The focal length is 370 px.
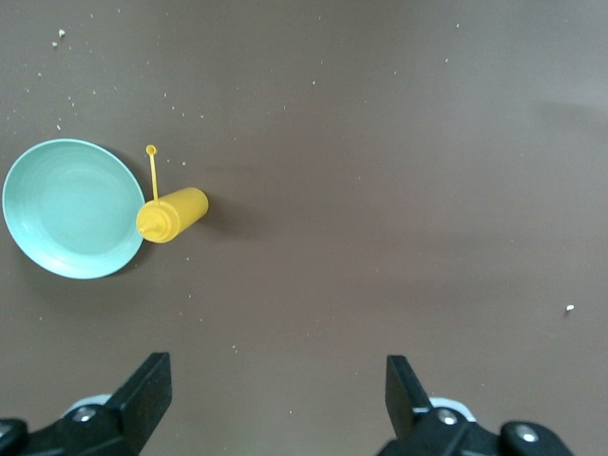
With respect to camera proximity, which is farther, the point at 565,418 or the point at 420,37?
the point at 565,418

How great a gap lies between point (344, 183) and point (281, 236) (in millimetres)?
121

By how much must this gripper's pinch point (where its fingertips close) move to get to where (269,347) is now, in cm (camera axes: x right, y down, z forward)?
(-4.9, 12.9, 42.5)

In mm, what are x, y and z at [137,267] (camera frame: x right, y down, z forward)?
(-257, 57, 557)

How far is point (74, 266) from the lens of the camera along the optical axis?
1.763ft

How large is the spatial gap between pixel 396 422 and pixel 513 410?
2.090 ft

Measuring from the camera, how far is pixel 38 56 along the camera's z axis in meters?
0.491

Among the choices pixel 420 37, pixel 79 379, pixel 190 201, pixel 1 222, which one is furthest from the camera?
pixel 79 379

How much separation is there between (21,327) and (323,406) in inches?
19.67

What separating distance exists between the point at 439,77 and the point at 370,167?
0.156 metres

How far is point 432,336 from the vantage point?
1.941 feet

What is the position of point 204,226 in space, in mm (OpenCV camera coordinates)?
(-151, -5, 546)

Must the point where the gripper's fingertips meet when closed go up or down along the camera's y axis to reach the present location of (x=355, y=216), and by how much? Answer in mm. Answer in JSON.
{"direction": "up", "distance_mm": 80}

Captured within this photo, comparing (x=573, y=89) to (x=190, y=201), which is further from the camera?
(x=573, y=89)

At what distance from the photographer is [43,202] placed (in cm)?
52.6

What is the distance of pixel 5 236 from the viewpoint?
1.777 feet

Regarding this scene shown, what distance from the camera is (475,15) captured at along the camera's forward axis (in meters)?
0.493

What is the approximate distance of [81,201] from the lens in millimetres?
528

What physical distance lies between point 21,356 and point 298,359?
44.4cm

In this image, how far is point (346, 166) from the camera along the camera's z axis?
0.531m

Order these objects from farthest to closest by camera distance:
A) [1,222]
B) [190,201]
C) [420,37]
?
[1,222], [420,37], [190,201]

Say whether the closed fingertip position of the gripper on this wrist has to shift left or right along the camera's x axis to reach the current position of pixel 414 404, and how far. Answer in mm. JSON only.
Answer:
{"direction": "right", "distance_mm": 45}

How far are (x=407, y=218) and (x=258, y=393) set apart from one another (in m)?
0.373

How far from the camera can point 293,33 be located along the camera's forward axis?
49.3cm

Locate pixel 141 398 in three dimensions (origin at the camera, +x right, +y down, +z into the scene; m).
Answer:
(-0.055, 0.056, 0.121)

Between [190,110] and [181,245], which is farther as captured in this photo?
[181,245]

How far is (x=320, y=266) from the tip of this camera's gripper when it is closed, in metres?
0.400
